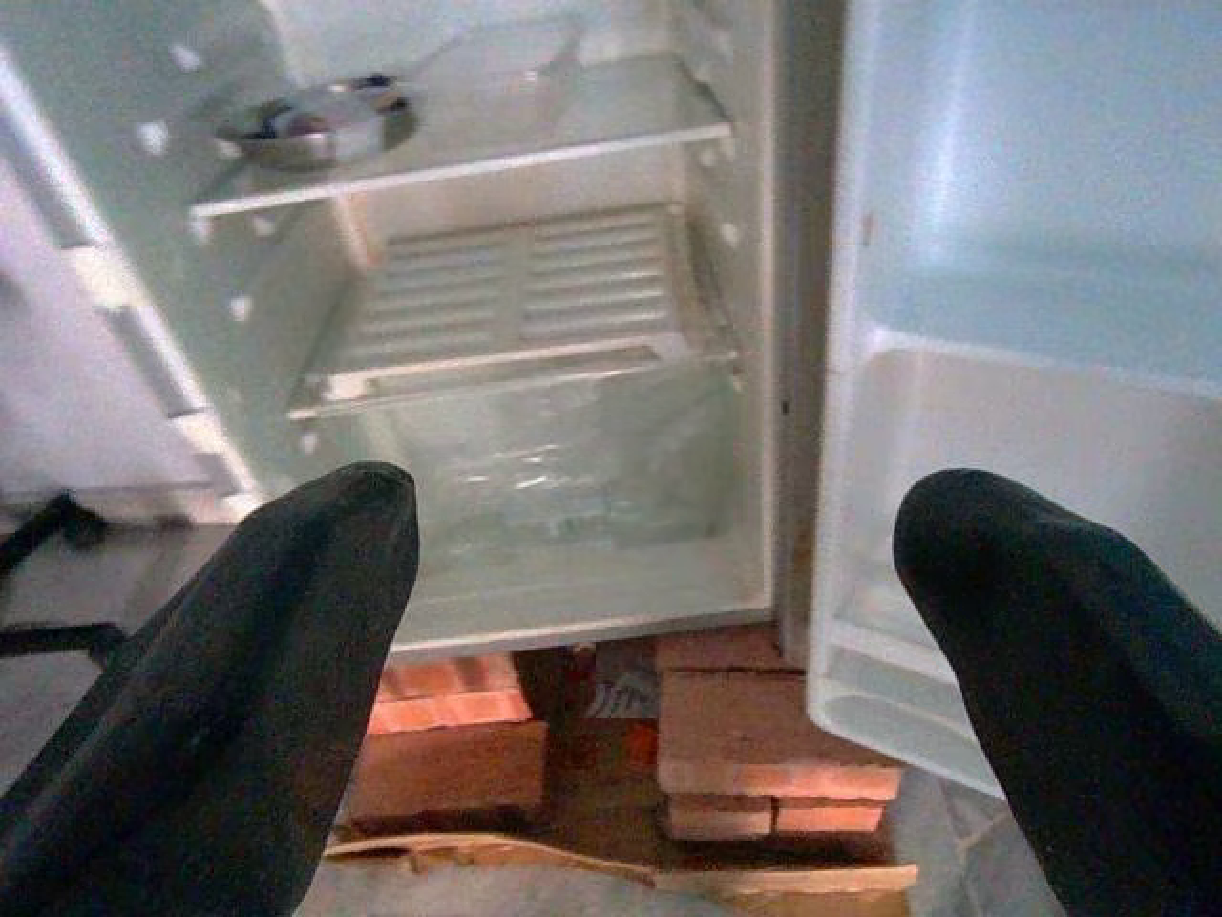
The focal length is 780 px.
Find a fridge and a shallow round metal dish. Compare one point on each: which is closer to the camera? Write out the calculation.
Fridge: pixel (493, 276), depth: about 68.5 cm
Shallow round metal dish: pixel (325, 125), depth: about 49.3 cm
Comparison: 49.3 < 68.5
Answer: shallow round metal dish
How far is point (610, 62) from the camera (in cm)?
63.0
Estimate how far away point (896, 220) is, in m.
0.319
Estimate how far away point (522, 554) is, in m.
0.752
